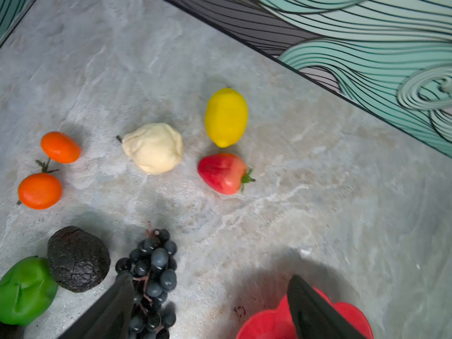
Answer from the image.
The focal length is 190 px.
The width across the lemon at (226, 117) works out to 63 millimetres.
